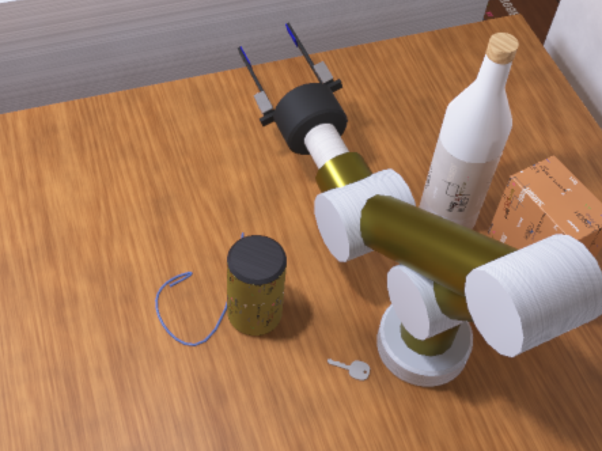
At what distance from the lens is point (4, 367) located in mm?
1011

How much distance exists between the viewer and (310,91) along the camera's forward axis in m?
1.075

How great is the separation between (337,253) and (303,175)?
0.693ft

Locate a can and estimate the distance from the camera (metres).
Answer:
(256,284), 0.960 metres

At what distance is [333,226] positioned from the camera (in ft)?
3.294

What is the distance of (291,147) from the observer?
1090 mm

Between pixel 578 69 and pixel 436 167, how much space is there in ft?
1.619

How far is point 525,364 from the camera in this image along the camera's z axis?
3.475 ft

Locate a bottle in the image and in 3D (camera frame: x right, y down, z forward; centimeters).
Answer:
[472,139], at (19.2, -9.7, 101.0)

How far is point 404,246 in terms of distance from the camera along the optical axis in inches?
35.86

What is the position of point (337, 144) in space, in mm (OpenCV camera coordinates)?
(43, -96, 1057)

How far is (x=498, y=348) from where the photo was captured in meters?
0.799

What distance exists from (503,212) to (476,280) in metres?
0.271

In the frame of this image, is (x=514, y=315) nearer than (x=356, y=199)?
Yes

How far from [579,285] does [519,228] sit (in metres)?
0.265

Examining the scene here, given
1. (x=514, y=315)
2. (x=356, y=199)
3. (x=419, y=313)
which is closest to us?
(x=514, y=315)

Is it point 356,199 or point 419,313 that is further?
point 356,199

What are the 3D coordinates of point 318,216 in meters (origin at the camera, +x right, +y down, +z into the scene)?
(0.020, -0.010, 1.037)

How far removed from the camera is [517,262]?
0.774 m
